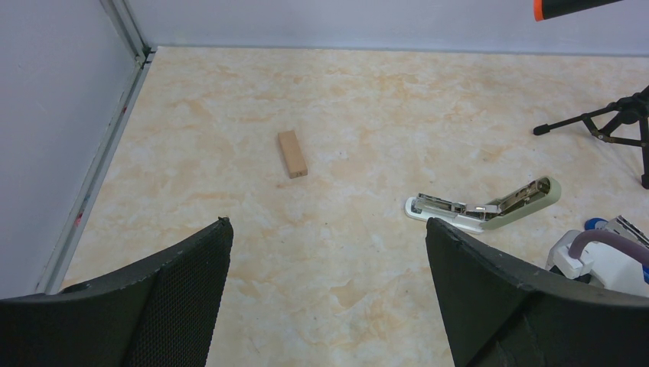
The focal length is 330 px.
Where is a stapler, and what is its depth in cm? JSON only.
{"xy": [474, 218], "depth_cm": 41.1}
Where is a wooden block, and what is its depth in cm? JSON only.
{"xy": [294, 158], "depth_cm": 46.5}
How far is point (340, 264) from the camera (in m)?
0.399
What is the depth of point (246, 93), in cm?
55.4
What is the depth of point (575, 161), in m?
0.506
